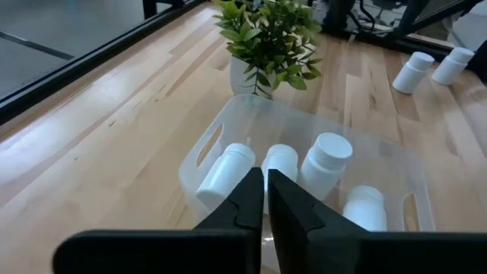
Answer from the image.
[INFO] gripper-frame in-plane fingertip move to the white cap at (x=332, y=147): right by 76 millimeters / down by 36 millimeters
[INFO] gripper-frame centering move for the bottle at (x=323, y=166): right by 68 millimeters / down by 55 millimeters
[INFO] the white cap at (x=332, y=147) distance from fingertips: 157 millimeters
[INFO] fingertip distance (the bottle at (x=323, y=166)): 155 millimeters
